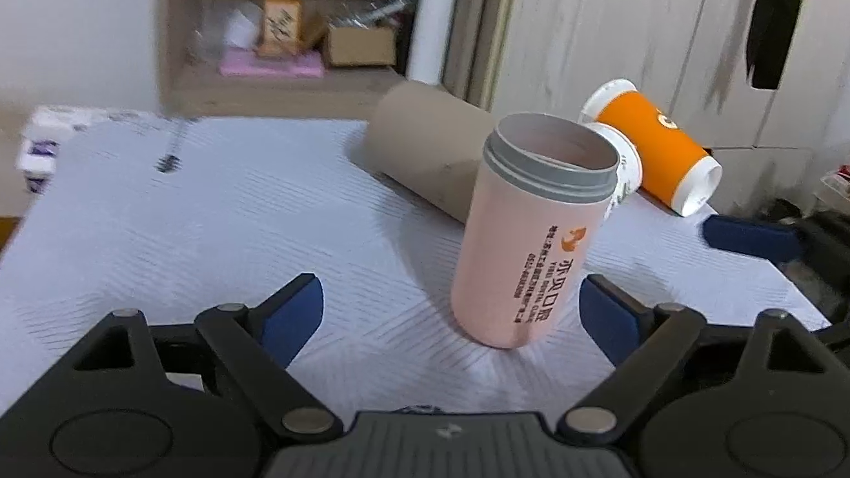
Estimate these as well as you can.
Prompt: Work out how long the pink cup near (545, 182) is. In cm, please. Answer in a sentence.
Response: I'd guess 11.8 cm.

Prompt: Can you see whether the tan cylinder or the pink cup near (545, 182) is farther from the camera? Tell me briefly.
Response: Looks like the tan cylinder.

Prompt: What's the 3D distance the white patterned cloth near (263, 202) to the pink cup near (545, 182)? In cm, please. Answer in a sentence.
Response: They're about 20.9 cm apart.

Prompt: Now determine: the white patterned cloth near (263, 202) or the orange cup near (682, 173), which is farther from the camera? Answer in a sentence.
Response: That would be the orange cup.

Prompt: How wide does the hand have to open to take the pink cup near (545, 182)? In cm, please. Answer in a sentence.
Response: My estimate is 5.5 cm.

